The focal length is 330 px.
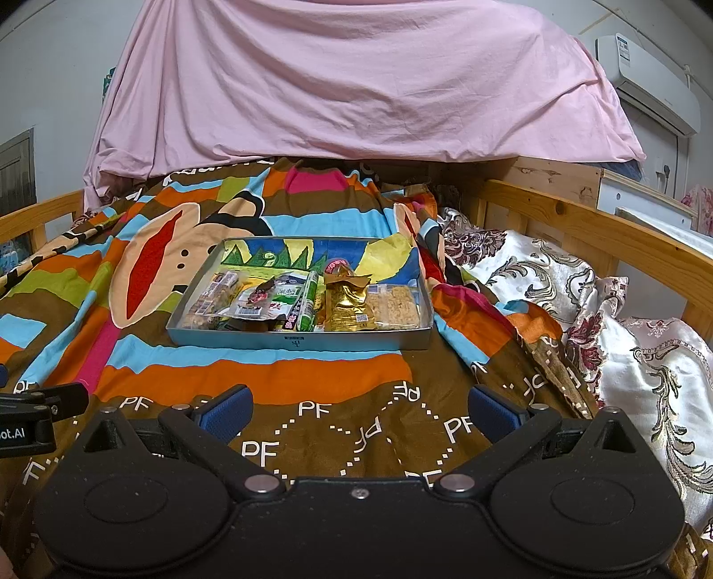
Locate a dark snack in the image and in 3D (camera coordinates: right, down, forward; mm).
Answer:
[259, 301], at (-138, -8, 441)

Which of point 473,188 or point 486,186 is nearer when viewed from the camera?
point 486,186

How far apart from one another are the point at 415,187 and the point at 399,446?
0.652 metres

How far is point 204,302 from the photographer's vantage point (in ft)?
1.472

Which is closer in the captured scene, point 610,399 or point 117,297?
point 610,399

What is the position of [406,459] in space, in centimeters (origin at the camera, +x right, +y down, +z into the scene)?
(3.7, 12.2, 24.5)

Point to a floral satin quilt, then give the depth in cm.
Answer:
(557, 290), 40.7 cm

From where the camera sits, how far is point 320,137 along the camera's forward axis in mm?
716

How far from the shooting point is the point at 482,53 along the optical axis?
575 millimetres

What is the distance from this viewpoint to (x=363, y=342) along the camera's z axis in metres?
0.405

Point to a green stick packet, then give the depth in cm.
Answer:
(310, 301), 45.6 cm

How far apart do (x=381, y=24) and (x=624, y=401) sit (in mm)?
901

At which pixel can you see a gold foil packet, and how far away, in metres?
[346, 305], 0.429 metres

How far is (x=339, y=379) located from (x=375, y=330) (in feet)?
0.271

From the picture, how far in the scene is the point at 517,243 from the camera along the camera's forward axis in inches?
19.35

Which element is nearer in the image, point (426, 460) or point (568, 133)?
point (426, 460)

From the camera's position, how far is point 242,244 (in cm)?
59.9

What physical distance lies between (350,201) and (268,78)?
451mm

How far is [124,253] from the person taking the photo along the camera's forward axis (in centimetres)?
50.2

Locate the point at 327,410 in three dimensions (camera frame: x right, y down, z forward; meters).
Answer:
(-0.033, 0.102, 0.318)

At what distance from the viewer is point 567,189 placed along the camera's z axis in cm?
49.7
